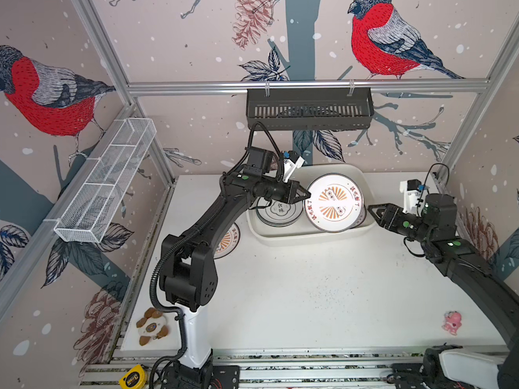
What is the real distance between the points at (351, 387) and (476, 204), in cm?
76.9
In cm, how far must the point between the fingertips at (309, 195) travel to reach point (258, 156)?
22.0
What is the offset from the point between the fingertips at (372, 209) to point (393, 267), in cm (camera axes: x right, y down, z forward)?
11.4, 19.9, 14.5
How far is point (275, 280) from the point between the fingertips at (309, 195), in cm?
31.2
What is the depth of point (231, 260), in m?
0.994
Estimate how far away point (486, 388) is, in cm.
51.5
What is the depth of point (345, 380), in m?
0.759
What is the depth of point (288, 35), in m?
0.860
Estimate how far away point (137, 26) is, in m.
0.822
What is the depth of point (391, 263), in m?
0.966
